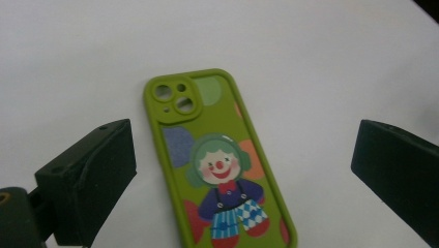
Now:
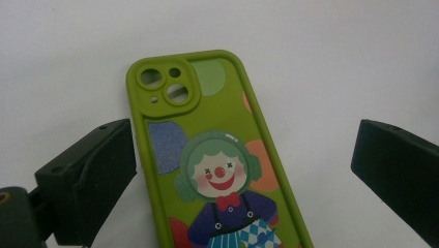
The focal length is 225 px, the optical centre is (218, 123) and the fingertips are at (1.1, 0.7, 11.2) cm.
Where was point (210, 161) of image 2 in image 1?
[212, 156]
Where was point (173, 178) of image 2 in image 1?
[184, 170]
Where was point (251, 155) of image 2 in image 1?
[242, 151]
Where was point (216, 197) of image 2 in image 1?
[218, 184]
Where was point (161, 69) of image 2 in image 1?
[170, 85]
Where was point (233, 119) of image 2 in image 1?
[228, 124]
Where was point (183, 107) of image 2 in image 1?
[189, 116]
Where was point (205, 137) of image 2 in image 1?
[207, 139]
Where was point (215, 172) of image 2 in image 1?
[216, 165]
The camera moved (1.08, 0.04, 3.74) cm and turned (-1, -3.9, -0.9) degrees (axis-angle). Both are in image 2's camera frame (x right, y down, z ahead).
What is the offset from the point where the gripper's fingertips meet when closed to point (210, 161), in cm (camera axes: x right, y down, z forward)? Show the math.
Same point in image 1: (212, 156)
Lens distortion: small
Without the rotation = (212, 156) rotated by (1, 3.9, 0.9) degrees = (227, 152)
Disparity in x = 227 − 210 = 17 px
Pixels from centre = 227 − 218 = 9 px
Depth = (focal length × move right − pixels from centre × move ahead) ÷ disparity = (225 × 1.08 − 9 × 3.74) ÷ 17 = (243 − 33.66) ÷ 17 = 209.34 ÷ 17 = 12.3 cm
Right of the camera = (x − centre x) × depth ÷ focal length = (210 − 218) × 12.3 ÷ 225 = -0.4 cm
Down from the camera = (y − centre y) × depth ÷ focal length = (161 − 123) × 12.3 ÷ 225 = 2.1 cm
From the fingertips = (right, down, depth) − fingertips = (-0.4, 2.1, 12.3) − (1.1, 0.7, 11.2) = (-1.5, 1.4, 1.1) cm
Would closing now pinch that exact spot? maybe
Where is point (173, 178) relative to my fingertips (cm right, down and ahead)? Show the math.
Same point in image 1: (184, 170)
Lens distortion: small
Without the rotation = (184, 170) rotated by (1, 3.9, 0.9) degrees = (199, 165)
Disparity in x = 199 − 173 = 26 px
Pixels from centre = 199 − 218 = -19 px
Depth = (focal length × move right − pixels from centre × move ahead) ÷ disparity = (225 × 1.08 − (-19) × 3.74) ÷ 26 = (243 − (-71.06)) ÷ 26 = 314.06 ÷ 26 = 12.1 cm
Right of the camera = (x − centre x) × depth ÷ focal length = (173 − 218) × 12.1 ÷ 225 = -2.4 cm
Down from the camera = (y − centre y) × depth ÷ focal length = (178 − 123) × 12.1 ÷ 225 = 3.0 cm
From the fingertips = (right, down, depth) − fingertips = (-2.4, 3.0, 12.1) − (1.1, 0.7, 11.2) = (-3.5, 2.3, 0.9) cm
Would closing now pinch that exact spot? no
